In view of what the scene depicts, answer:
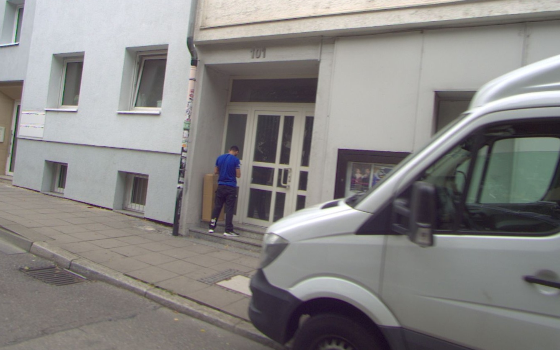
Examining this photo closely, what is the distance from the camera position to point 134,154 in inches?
348

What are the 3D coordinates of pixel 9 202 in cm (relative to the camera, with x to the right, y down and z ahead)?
(-566, 56, 850)

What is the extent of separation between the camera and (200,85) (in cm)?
767

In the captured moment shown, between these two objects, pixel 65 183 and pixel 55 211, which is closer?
pixel 55 211

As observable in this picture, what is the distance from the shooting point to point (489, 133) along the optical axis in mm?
2398

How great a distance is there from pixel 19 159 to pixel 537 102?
1208 centimetres

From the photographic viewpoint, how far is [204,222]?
26.2 ft

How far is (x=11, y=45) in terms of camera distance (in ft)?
37.4

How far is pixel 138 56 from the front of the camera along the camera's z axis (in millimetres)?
9420

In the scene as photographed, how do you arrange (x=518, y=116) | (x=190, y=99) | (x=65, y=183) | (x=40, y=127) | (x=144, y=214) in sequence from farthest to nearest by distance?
(x=40, y=127) > (x=65, y=183) > (x=144, y=214) > (x=190, y=99) > (x=518, y=116)

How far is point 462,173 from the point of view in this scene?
2.43m

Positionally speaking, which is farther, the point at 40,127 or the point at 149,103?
the point at 40,127

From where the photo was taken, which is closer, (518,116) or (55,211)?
(518,116)

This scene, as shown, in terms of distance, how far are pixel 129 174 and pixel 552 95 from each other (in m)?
8.44

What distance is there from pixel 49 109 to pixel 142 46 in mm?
3373

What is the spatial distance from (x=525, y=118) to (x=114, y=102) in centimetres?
861

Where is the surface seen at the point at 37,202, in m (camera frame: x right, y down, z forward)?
(-5.46, 0.58, 9.14)

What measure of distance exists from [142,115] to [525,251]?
7.90 meters

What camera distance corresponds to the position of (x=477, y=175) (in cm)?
249

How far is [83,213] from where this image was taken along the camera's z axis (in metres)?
8.38

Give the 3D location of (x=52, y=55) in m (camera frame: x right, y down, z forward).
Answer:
(-5.91, -2.98, 10.46)

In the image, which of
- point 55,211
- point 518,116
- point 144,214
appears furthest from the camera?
point 144,214

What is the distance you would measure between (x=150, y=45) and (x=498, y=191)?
26.3ft
